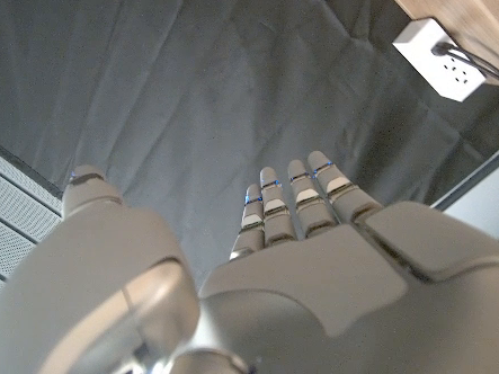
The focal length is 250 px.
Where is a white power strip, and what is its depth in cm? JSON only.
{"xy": [440, 59], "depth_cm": 41.7}
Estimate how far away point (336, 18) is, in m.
0.465
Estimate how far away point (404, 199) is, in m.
0.567
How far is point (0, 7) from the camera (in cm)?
56.0
